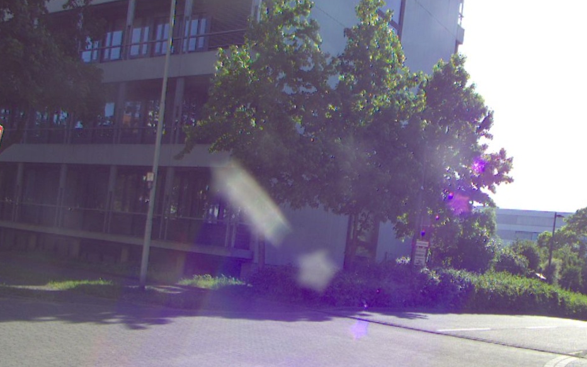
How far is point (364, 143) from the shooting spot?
1875 centimetres

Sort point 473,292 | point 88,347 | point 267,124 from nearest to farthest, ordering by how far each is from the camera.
point 88,347 < point 267,124 < point 473,292

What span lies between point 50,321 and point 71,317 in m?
0.57

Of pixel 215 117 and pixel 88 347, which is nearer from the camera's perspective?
pixel 88 347

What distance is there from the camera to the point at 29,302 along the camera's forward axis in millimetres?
11390

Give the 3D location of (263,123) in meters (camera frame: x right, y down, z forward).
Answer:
(-0.69, -1.41, 16.39)

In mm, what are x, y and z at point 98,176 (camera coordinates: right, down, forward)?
(-9246, -176, 32261)

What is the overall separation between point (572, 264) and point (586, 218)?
26.9 ft

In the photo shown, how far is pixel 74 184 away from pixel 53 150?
6.50 feet

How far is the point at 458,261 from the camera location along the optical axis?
27151 mm

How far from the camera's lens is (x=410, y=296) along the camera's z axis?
18.2 metres

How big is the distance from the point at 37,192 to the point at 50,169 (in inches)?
116

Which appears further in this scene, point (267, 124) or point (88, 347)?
point (267, 124)

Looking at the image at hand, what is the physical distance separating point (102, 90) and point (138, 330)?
10.6 meters

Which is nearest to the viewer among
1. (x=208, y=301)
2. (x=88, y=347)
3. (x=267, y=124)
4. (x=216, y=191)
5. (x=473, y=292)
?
(x=88, y=347)

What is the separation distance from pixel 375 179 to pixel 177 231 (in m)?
11.9

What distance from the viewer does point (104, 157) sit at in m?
29.5

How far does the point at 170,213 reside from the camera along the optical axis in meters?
26.5

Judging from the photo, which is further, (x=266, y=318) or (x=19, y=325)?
(x=266, y=318)

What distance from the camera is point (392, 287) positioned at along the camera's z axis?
1759 cm

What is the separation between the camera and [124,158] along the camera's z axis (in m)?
28.6

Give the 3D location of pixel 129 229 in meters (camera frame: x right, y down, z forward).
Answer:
(-7.30, 2.09, 29.60)

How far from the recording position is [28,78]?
16.3 meters
